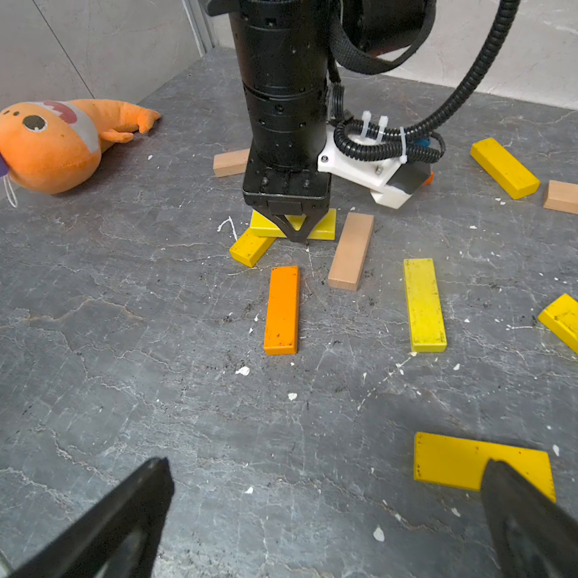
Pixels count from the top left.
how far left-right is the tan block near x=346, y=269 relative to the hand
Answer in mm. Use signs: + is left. -13
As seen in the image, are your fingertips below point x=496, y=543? no
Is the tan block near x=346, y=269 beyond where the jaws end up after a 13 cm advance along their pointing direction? yes
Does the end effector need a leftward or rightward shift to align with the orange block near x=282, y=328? left
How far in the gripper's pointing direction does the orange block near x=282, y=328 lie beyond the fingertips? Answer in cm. 19.0
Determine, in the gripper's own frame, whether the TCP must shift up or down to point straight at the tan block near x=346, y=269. down
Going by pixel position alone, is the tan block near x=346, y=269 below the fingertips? no
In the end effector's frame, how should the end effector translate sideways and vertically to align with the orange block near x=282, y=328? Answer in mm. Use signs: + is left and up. [47, -76]
